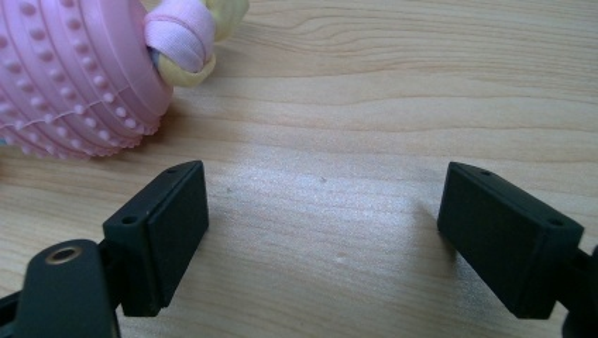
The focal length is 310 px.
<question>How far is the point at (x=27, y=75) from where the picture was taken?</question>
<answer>71mm</answer>
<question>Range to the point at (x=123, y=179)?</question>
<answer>108mm</answer>
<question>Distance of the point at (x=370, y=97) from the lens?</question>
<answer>125mm</answer>
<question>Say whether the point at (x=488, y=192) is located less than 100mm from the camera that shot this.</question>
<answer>yes</answer>
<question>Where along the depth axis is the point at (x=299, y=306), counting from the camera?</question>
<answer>89mm</answer>
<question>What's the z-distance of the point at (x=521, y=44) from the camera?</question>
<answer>140mm</answer>
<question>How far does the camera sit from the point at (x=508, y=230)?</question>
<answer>64mm</answer>
